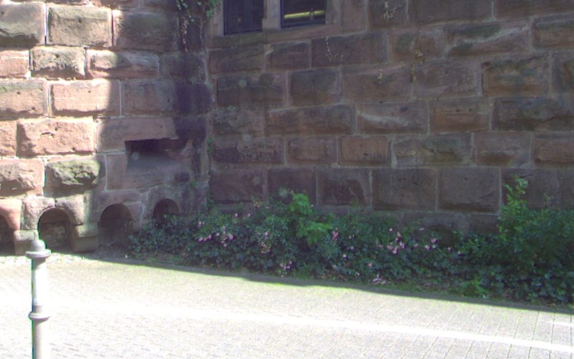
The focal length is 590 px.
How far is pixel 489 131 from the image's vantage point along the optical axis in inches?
267

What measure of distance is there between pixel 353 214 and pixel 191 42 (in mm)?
2987

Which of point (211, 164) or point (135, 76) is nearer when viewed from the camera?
point (135, 76)

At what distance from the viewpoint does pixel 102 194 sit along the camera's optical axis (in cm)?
690

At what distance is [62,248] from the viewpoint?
7.05m

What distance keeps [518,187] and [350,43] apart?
7.81 ft

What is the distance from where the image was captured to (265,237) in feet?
20.6

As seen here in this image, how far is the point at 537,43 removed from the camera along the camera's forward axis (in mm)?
6525

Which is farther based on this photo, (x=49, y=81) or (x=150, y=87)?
(x=150, y=87)

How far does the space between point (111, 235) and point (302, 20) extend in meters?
3.63

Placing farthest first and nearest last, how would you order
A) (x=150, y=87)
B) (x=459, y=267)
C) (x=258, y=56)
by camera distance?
1. (x=258, y=56)
2. (x=150, y=87)
3. (x=459, y=267)

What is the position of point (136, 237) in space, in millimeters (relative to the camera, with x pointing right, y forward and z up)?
(-1904, 7294, -708)

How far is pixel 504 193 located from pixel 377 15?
2.35m

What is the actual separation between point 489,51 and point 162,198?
13.4 ft

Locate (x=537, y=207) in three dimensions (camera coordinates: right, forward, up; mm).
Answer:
(2540, 6598, -271)

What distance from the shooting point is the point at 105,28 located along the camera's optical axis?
680cm

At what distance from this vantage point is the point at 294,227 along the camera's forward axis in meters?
6.76

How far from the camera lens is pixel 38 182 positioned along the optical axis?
6.52 m

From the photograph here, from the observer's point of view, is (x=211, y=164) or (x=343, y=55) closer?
(x=343, y=55)

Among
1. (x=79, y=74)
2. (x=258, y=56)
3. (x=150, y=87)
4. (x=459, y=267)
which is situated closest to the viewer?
(x=459, y=267)

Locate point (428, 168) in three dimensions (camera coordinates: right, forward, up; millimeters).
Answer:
(1563, 7027, 119)

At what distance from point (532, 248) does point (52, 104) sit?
516 cm

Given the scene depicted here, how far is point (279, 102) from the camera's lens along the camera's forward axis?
7.66m
